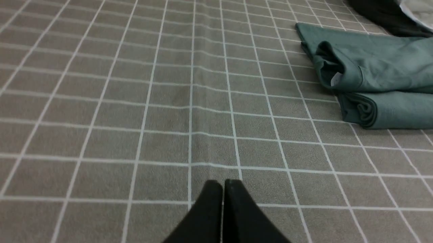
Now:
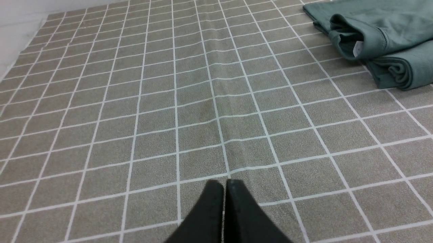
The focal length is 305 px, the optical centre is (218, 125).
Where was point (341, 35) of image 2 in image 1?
[324, 62]
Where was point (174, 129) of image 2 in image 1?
[143, 105]
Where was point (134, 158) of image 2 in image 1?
[95, 124]
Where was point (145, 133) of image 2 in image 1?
[112, 101]
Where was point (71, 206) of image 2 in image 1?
[15, 159]
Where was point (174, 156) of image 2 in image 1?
[138, 133]
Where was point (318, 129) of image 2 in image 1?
[282, 143]
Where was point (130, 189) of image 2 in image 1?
[84, 155]
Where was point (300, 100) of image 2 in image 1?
[272, 112]
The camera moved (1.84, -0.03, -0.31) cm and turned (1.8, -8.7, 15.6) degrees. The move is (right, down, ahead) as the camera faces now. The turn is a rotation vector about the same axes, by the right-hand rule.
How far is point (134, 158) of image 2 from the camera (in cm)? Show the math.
Same point in image 1: (95, 124)
Lens distortion: small
Without the rotation = (95, 124) rotated by (-1.8, 8.7, -15.6) degrees = (151, 159)
Parallax in x = 151 − 134 = 17 px
Pixels from centre = 151 − 218 = -67 px
Depth = (focal length × move right − pixels from centre × move ahead) ÷ parallax = (305 × 1.84 − (-67) × (-0.31)) ÷ 17 = (561.2 − 20.77) ÷ 17 = 540.43 ÷ 17 = 31.8 cm
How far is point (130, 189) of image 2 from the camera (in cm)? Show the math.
Same point in image 1: (84, 155)
Lens distortion: small
Without the rotation = (84, 155) rotated by (-1.8, 8.7, -15.6) degrees = (149, 190)
Parallax in x = 149 − 130 = 19 px
Pixels from centre = 149 − 218 = -69 px
Depth = (focal length × move right − pixels from centre × move ahead) ÷ parallax = (305 × 1.84 − (-69) × (-0.31)) ÷ 19 = (561.2 − 21.39) ÷ 19 = 539.81 ÷ 19 = 28.4 cm
